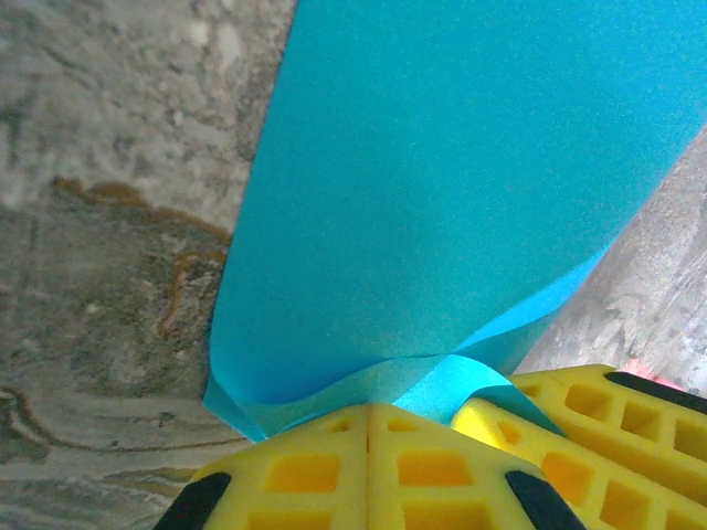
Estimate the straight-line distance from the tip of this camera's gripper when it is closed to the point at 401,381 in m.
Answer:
0.013

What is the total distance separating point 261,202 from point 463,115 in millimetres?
33

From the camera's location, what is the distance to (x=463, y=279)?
0.087 metres

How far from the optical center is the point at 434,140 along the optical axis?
0.206ft

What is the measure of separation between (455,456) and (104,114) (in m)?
0.066

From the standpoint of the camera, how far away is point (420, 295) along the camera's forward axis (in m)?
0.081

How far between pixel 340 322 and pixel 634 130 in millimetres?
82

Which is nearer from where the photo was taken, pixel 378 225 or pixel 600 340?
pixel 378 225

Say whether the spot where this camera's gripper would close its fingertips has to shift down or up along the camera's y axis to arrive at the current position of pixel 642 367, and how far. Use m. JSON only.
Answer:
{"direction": "down", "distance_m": 0.033}

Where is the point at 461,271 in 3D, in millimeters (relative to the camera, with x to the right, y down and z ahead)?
(20, 1, 85)

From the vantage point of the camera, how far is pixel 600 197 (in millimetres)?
105

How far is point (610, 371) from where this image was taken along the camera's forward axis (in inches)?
4.67

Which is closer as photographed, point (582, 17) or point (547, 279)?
point (582, 17)

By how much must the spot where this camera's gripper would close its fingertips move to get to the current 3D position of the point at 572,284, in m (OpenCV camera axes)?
(0.059, -0.030, 0.028)

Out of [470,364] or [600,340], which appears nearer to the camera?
[470,364]

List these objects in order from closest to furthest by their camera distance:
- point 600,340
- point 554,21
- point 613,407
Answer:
point 554,21 → point 613,407 → point 600,340

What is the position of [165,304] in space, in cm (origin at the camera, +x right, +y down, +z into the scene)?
(-2.3, 0.5, 5.1)

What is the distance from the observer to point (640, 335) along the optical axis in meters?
0.229

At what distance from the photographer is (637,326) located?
8.41 inches

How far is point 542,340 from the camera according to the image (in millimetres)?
139

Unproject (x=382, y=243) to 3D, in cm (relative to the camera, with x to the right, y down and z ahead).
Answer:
(0.4, -0.3, 6.7)

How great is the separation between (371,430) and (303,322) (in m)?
0.025

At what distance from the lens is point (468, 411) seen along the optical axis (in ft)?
0.355

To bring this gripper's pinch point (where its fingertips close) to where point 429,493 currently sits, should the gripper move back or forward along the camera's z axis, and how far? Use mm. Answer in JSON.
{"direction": "back", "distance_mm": 35}

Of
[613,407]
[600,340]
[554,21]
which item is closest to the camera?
[554,21]

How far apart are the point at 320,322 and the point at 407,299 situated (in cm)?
1.8
